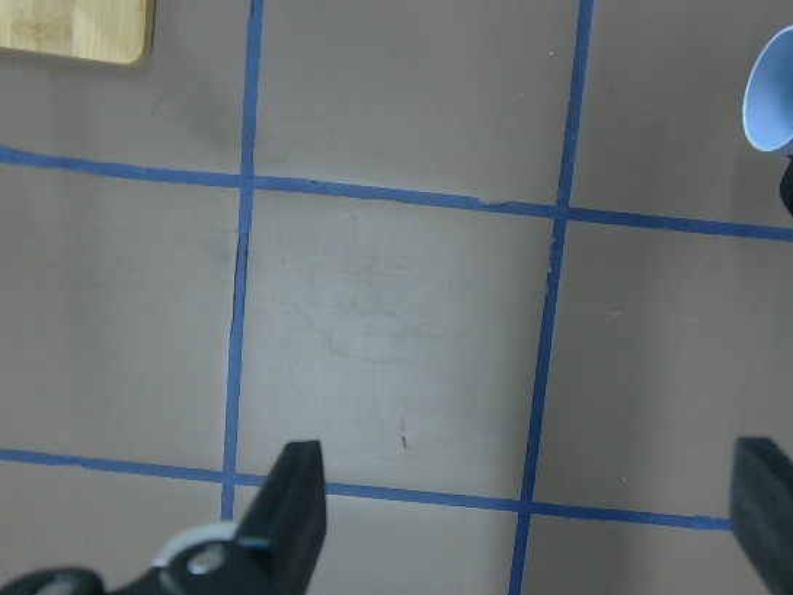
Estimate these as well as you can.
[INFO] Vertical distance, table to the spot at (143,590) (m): 0.426
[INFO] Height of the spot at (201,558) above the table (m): 0.429
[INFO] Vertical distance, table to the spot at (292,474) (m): 0.401
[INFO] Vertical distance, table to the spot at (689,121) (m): 0.000
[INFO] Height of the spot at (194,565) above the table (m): 0.430
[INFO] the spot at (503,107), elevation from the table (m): 0.000
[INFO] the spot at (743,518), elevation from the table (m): 0.394
